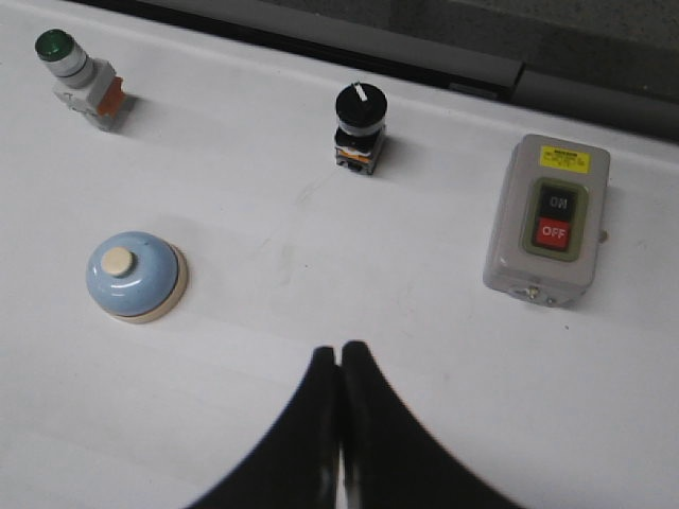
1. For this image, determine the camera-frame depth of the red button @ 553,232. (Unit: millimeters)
Its depth is about 320 mm.
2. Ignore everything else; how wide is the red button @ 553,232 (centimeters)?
The red button @ 553,232: about 2.0 cm.
